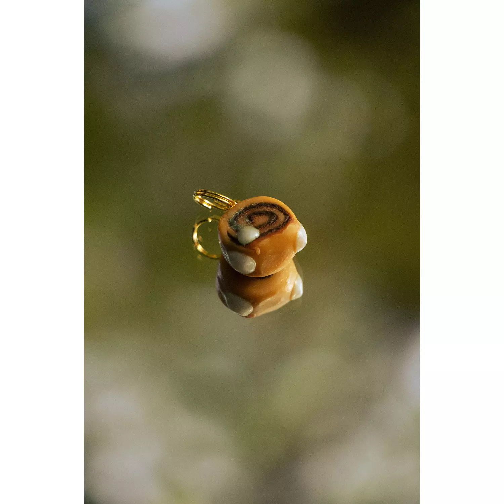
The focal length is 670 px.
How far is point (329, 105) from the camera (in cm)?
12.3
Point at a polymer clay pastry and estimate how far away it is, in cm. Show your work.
Pixel: (254, 233)
Edge pixels: (194, 199), (298, 251)
Span in pixels = sqrt((298 - 194)^2 + (251 - 199)^2) = 116 px
True span ≈ 1.7 cm
Distance = focal length * true span / span in pixels = 670 * 1.7 / 116 = 9.8 cm
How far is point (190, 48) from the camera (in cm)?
12.7
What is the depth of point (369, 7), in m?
0.127
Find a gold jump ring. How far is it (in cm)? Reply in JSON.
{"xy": [215, 199], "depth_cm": 11.4}
